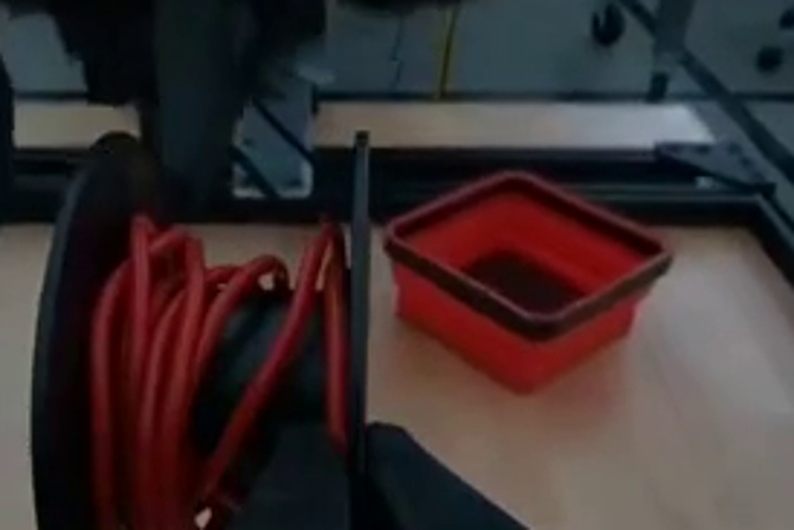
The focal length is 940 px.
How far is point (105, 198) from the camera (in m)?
0.128
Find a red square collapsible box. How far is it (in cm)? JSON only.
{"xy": [525, 270], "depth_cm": 54.5}
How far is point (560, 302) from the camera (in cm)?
51.3
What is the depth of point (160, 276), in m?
0.127
